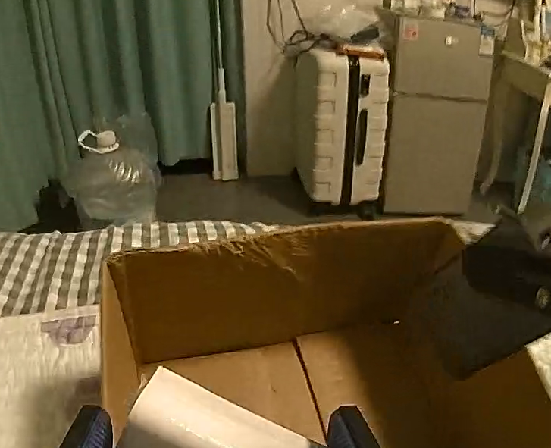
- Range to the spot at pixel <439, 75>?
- I'd say 62.4 inches.
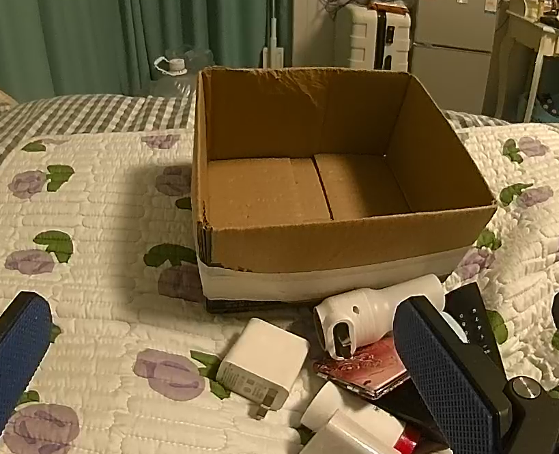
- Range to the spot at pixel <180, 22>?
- I'd say 79.0 inches.
